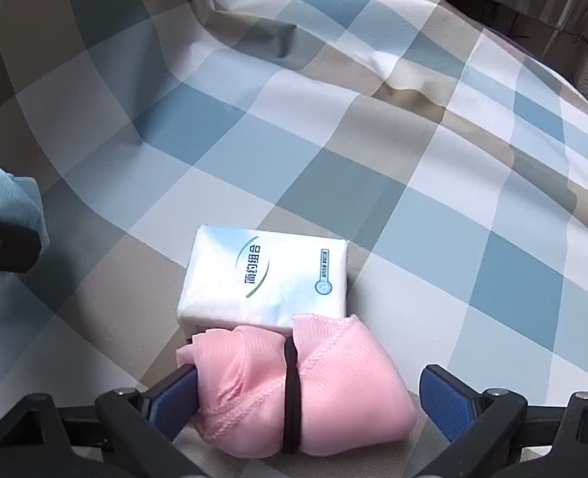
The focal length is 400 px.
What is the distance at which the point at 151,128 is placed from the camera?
25.8cm

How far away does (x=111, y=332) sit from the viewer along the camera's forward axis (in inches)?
7.07

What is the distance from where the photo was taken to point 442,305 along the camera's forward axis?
203mm

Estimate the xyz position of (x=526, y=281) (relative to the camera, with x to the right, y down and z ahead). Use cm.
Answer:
(14.1, 2.4, 21.6)

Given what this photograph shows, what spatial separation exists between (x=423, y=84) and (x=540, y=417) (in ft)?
1.028

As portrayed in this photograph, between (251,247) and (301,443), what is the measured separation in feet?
0.279

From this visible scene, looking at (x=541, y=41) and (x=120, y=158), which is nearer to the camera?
(x=120, y=158)

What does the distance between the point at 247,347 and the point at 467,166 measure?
0.203 m

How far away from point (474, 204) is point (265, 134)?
5.67 inches

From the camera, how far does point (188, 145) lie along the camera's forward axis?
254mm

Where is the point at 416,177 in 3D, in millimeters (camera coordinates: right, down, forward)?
(78, -40, 250)

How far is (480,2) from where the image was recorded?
0.564 m

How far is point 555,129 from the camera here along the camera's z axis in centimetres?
33.3

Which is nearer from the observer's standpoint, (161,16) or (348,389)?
(348,389)

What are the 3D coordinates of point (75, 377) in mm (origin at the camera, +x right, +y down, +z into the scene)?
(-104, 63, 163)

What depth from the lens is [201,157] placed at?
25.0 cm

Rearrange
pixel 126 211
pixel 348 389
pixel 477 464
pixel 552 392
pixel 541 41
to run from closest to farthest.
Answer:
pixel 477 464, pixel 348 389, pixel 552 392, pixel 126 211, pixel 541 41

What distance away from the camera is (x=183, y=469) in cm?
5.6

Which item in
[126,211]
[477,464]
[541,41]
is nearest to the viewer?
[477,464]

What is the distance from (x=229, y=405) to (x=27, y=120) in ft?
0.645

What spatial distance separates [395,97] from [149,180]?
20.2cm

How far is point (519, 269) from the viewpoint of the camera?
0.725 ft
